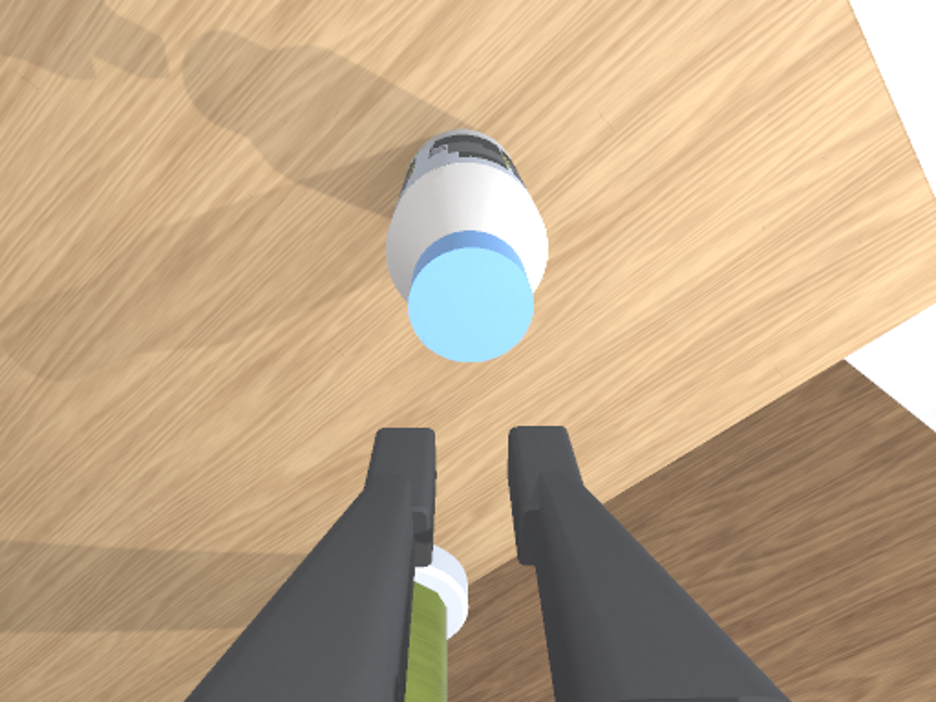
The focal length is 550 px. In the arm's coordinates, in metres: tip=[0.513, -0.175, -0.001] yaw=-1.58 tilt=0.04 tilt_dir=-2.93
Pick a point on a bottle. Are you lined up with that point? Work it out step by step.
Bottle: pixel (470, 264)
Going straight down, the gripper lands at: (465, 337)
Error right in the picture ~ 0.001 m
Error up in the picture ~ 0.019 m
Picture right, in the arm's axes = (cos(yaw), sin(yaw)) = (cos(-1.58), sin(-1.58)) = (-0.009, -1.000)
Picture up, in the arm's axes = (-sin(yaw), cos(yaw)) = (1.000, -0.009)
Move = error right * picture right + error up * picture up = 0.001 * (-0.009, -1.000) + 0.019 * (1.000, -0.009) = (0.019, -0.001) m
New position = tip + move = (0.513, -0.175) + (0.019, -0.001) = (0.532, -0.176) m
Length of the move = sqrt(0.019**2 + (-0.001)**2) = 0.019 m
Lined up (within 0.02 m)? 0.019 < 0.02, so yes
